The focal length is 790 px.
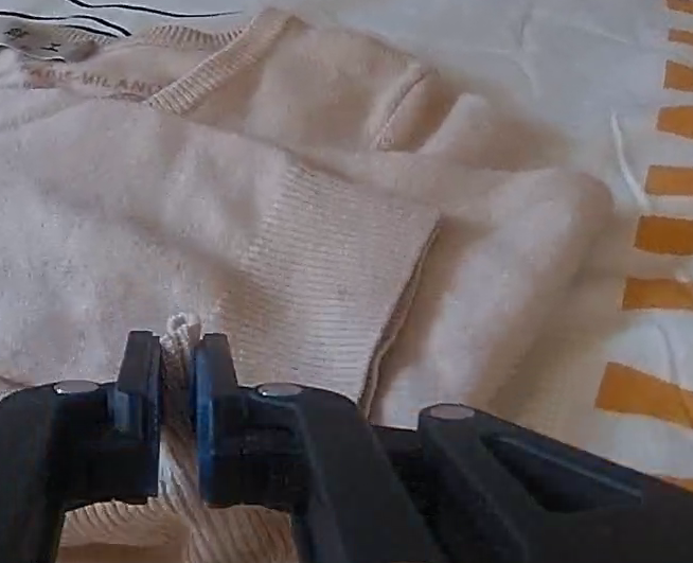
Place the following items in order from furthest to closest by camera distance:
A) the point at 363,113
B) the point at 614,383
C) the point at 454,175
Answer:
the point at 363,113 → the point at 454,175 → the point at 614,383

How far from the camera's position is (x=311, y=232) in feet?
0.718

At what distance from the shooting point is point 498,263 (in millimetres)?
210

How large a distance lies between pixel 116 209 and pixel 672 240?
170 millimetres

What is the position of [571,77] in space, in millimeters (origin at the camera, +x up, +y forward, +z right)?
(73, 285, 87)

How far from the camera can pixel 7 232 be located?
225 millimetres

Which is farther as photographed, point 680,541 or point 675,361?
point 675,361

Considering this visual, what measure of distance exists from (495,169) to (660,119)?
2.98 inches

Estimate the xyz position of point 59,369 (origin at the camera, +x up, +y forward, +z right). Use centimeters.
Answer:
(-2.4, 19.5, -7.3)

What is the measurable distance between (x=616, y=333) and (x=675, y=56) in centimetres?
14.3

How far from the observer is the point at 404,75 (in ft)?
0.878

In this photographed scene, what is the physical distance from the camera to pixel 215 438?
103 mm

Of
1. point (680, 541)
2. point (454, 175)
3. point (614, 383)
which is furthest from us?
point (454, 175)

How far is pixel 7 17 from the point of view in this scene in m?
0.318

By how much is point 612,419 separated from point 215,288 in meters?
0.110

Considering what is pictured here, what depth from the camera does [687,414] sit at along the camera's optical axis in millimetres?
191

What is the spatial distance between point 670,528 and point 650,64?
26.0cm

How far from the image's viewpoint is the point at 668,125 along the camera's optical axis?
0.863ft

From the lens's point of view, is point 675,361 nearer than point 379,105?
Yes

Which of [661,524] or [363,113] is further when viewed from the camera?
[363,113]

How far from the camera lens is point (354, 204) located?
22.2 centimetres

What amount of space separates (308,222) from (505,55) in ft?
0.412

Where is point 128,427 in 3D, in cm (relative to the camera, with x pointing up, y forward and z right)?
(-1.9, 9.9, -2.8)
